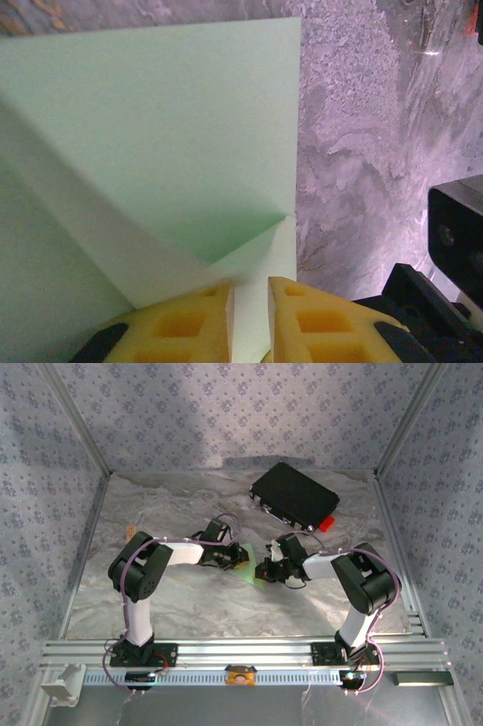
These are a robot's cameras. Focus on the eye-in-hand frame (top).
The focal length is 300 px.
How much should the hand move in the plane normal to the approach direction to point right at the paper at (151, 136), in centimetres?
To line the gripper up with the paper at (151, 136), it should move 2 cm to the left and 5 cm up.

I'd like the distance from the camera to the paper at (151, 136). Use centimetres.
The paper at (151, 136) is at a depth of 6 cm.

